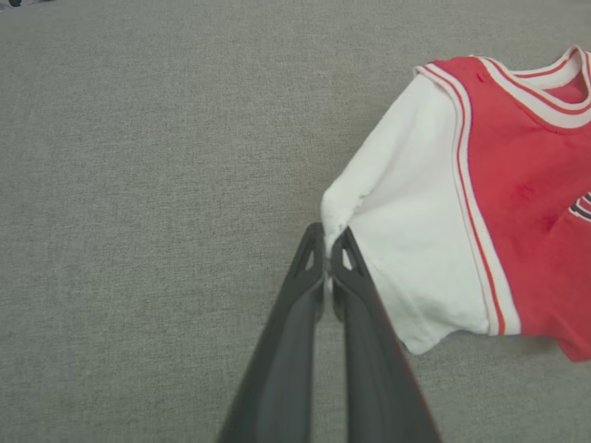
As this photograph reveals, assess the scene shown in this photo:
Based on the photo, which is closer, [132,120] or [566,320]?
[566,320]

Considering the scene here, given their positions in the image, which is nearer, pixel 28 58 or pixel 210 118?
pixel 210 118

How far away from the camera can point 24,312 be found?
17.9 cm

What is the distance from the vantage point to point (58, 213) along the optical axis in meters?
0.20

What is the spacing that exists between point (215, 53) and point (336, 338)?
0.775 feet

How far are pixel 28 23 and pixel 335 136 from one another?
1.006 feet

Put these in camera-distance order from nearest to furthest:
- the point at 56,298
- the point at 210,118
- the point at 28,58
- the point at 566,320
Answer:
the point at 566,320 → the point at 56,298 → the point at 210,118 → the point at 28,58

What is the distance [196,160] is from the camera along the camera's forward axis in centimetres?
20.8

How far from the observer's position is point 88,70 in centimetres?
24.0

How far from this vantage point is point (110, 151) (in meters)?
0.21

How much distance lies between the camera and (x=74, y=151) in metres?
0.21

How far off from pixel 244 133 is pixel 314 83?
0.07m

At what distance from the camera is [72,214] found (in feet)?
0.65

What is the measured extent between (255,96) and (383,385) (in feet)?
0.71

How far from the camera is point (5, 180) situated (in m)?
0.21

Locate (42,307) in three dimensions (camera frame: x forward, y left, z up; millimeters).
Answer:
(180, 147, -50)

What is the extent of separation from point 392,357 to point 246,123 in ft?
0.64

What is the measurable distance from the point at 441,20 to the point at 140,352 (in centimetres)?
36.3

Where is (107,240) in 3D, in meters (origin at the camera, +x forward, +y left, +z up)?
(0.192, 0.116, -0.011)

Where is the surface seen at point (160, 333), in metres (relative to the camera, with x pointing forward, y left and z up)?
(0.175, 0.076, -0.063)

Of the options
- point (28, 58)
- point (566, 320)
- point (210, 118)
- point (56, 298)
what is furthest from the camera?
point (28, 58)

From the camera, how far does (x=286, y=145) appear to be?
21.2cm

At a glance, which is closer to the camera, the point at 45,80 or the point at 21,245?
the point at 21,245
